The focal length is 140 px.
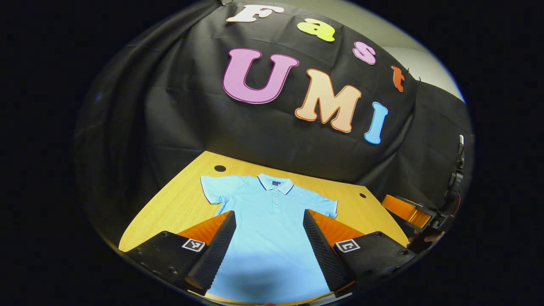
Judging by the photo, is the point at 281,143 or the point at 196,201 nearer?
the point at 196,201

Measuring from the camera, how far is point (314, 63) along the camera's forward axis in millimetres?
464

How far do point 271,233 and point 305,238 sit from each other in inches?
4.08

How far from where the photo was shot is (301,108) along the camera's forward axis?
1.845 feet

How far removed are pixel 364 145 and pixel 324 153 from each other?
27.2 centimetres

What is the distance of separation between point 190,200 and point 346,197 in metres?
0.69

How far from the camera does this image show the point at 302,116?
58.0 cm

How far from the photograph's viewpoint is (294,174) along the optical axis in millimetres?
695

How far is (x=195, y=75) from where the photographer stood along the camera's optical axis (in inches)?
17.86

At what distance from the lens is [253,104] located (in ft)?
1.82

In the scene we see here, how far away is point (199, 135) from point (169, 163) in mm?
262

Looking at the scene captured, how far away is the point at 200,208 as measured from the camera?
0.33 metres

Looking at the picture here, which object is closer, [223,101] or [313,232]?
[313,232]

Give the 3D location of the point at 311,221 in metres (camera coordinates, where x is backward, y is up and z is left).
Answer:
(-0.118, -0.073, -0.039)

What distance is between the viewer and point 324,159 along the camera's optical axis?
2.244 ft

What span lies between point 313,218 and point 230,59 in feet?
2.28

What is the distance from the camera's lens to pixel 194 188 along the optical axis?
1.296 ft

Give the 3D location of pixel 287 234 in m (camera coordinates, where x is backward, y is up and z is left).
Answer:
(-0.324, -0.248, -0.041)

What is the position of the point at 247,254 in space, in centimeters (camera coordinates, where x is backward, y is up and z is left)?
(-23.8, -25.8, 5.9)

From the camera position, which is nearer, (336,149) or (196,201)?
(196,201)

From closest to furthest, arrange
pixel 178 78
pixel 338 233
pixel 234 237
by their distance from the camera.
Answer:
pixel 338 233 → pixel 234 237 → pixel 178 78

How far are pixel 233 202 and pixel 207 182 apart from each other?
134 millimetres

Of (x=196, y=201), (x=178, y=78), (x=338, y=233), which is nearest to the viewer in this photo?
(x=338, y=233)
